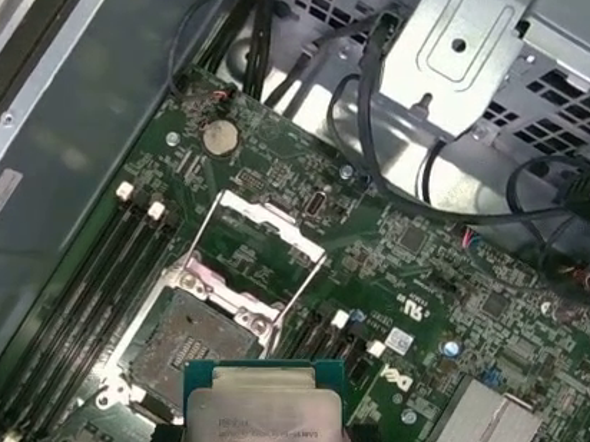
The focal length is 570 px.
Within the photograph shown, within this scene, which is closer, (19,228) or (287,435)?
(287,435)

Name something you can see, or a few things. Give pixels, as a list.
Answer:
- cpu cover [274, 223]

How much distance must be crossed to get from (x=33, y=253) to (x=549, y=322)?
0.281 metres

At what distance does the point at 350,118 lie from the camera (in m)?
0.345

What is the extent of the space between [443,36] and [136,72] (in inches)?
5.50

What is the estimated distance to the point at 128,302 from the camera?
1.017ft

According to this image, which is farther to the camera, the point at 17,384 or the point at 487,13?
the point at 17,384

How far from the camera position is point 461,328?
1.076 feet

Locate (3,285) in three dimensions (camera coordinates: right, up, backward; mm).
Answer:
(-139, -31, -258)

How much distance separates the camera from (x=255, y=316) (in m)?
0.311

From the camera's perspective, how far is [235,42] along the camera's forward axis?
346 millimetres

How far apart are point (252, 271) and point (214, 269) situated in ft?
0.071

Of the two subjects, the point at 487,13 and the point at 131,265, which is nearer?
the point at 487,13

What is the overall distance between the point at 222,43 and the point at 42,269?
17.0 cm

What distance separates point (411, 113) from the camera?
0.255 m

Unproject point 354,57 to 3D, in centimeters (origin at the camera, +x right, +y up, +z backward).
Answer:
(3.5, 9.8, -34.8)

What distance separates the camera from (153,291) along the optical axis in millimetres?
312

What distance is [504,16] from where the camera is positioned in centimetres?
25.8
